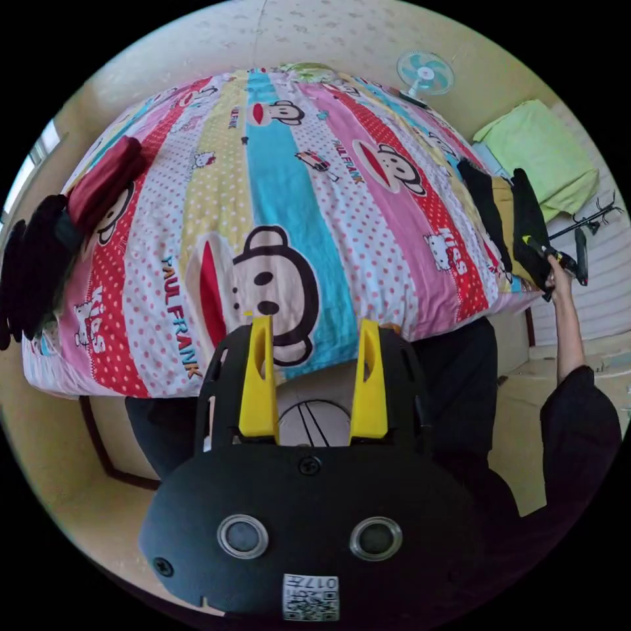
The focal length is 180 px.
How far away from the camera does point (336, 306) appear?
209 millimetres

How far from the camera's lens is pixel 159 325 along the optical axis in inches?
6.34

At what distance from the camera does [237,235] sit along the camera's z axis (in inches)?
7.68

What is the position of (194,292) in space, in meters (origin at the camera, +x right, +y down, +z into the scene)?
(-0.133, -0.032, 0.173)

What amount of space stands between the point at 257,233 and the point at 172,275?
0.371ft

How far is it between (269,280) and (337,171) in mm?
236

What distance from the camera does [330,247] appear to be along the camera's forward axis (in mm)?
219

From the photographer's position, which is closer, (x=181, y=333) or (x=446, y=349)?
(x=181, y=333)

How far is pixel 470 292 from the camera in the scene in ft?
0.85

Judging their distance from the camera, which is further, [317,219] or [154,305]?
[317,219]

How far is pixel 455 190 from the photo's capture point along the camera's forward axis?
0.31 meters

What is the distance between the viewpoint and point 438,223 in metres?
0.27

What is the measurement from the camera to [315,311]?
20.4 cm

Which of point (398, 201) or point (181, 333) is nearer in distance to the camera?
point (181, 333)

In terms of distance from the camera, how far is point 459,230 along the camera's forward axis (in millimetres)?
279

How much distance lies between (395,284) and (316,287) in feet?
0.33

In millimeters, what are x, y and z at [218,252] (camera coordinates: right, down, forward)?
(-114, -80, 186)

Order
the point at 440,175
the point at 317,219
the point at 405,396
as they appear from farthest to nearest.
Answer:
the point at 440,175 → the point at 317,219 → the point at 405,396

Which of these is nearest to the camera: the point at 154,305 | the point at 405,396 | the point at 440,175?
the point at 405,396

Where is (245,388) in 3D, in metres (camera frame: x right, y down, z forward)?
(-0.032, 0.029, 0.074)

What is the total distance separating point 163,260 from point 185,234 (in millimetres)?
42

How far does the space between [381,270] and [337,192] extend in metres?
0.14

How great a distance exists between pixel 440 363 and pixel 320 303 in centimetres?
26.6
